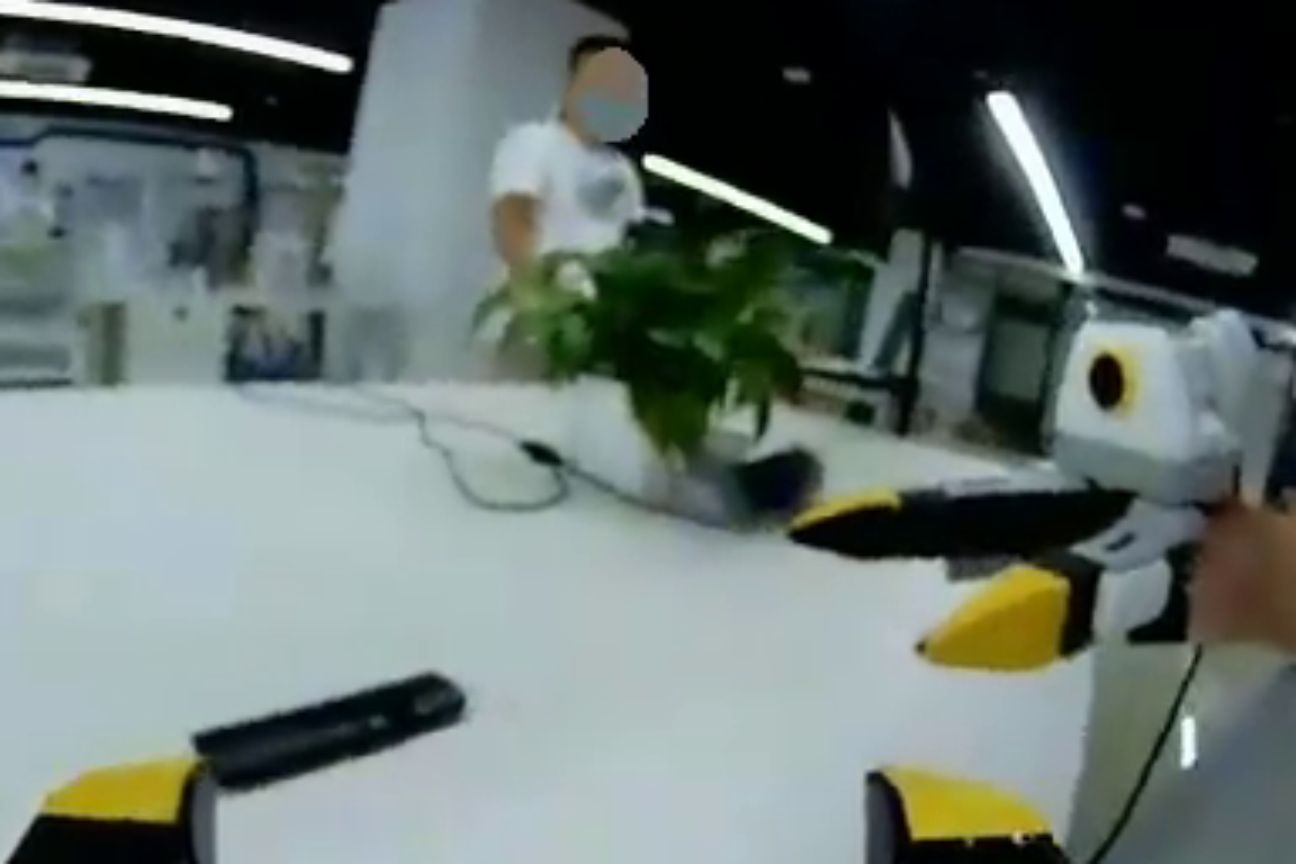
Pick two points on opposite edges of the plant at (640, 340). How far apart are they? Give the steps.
Real size ≈ 21.5 cm
Edge pixels: (633, 247), (649, 439)
Size in the image = √((649 − 633)² + (439 − 247)²) = 193 px
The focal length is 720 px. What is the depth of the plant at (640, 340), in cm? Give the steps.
Distance from the camera = focal length × real size ÷ size in the image = 720 × 21.5 ÷ 193 = 80.2 cm
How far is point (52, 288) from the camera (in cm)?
208.2
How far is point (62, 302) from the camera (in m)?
2.12
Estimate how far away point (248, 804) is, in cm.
26.4
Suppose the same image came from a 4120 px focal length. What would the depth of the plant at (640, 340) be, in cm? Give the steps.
Distance from the camera = focal length × real size ÷ size in the image = 4120 × 21.5 ÷ 193 = 459.0 cm
